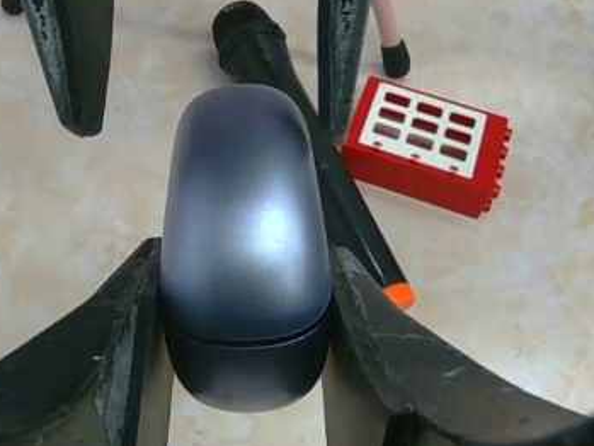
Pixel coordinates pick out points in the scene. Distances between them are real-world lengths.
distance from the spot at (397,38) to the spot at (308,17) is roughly 0.083 m
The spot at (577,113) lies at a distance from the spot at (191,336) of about 0.493 m.
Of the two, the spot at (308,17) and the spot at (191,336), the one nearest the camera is the spot at (191,336).
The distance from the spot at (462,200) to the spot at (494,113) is 0.065 m.
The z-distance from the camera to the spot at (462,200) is 0.476 m.
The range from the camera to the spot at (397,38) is 0.521 m.
